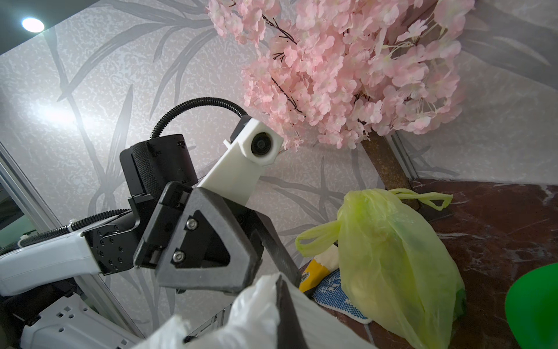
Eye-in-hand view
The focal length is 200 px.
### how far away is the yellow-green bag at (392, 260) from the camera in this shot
296 mm.

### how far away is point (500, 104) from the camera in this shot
398 mm.

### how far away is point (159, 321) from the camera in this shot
623 mm.

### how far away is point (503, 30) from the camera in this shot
344 mm.

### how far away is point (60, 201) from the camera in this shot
564 mm.

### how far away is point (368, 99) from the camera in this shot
420 mm.

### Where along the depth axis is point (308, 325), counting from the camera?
70 mm.

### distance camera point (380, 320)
292 mm.

